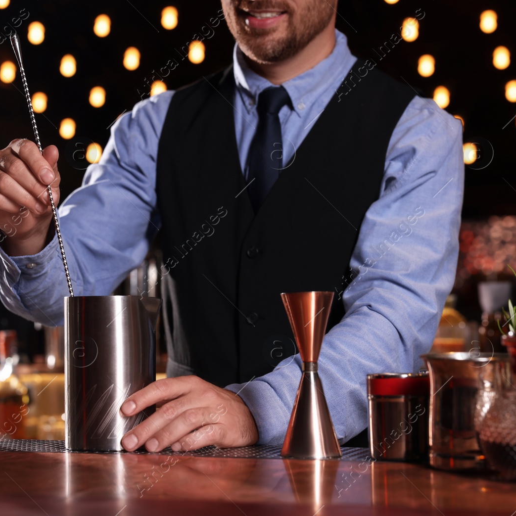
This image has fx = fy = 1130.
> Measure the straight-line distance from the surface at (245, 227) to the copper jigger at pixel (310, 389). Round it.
0.5m
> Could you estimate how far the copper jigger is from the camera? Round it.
1.1m
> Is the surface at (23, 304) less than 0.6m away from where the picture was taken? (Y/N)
N
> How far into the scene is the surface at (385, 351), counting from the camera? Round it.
1.3m
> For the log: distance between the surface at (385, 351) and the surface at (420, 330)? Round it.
0.1m
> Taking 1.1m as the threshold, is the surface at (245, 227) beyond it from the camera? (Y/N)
Y
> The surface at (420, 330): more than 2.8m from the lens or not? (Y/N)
N
